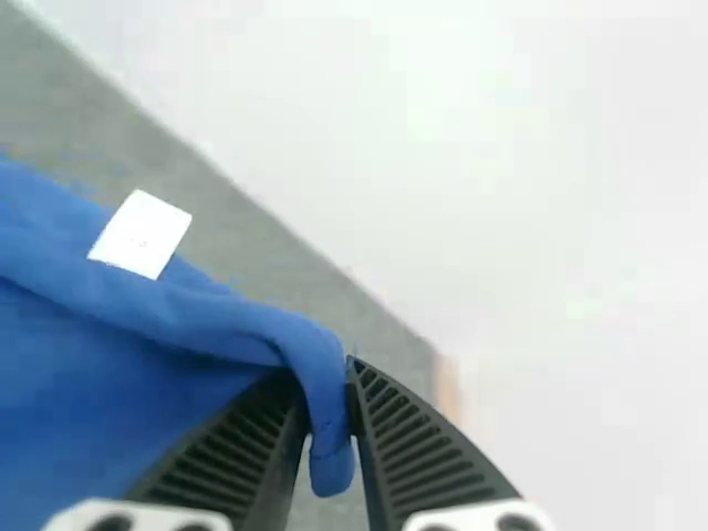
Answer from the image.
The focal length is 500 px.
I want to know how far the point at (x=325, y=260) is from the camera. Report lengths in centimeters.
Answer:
58.2 cm.
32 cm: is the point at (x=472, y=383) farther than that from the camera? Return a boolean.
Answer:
True
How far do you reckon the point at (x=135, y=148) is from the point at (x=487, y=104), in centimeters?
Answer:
31.2 cm.
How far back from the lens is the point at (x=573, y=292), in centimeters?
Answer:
59.8 cm.
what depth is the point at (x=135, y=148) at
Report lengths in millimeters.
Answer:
433 mm.
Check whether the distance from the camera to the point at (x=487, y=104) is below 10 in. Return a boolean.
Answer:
False
